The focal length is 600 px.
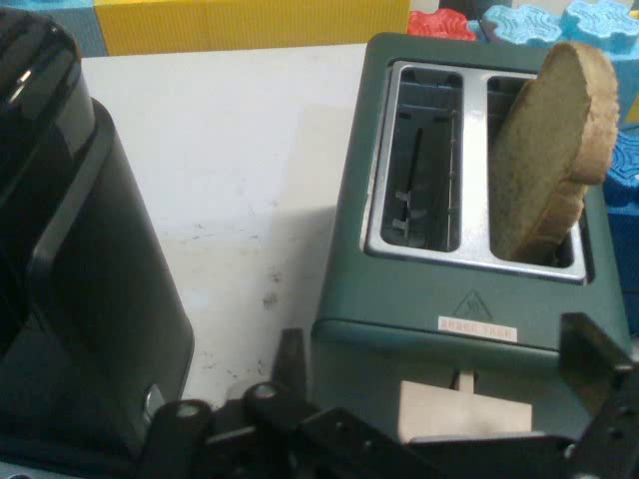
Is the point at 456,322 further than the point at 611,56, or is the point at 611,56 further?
the point at 611,56

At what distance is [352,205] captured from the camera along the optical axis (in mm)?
280

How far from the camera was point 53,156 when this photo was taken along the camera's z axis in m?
0.228

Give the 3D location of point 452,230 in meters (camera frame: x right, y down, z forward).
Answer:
(0.062, -0.004, 0.281)

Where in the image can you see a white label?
(476,326)

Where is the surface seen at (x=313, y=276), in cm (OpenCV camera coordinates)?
(-0.5, 2.9, 44.9)

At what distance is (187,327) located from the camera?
1.298ft

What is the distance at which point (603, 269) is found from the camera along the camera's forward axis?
25.8cm

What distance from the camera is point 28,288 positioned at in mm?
217

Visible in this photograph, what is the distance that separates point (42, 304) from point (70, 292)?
0.014 meters

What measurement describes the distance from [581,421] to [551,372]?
1.61 inches

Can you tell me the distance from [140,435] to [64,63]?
0.194 metres

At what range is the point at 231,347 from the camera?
409mm

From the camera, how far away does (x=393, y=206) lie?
392mm

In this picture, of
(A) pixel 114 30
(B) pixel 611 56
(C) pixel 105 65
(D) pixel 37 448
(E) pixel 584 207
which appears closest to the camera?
(E) pixel 584 207

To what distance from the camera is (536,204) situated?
277mm

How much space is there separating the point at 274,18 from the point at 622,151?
0.536m

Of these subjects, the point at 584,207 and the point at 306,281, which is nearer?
the point at 584,207
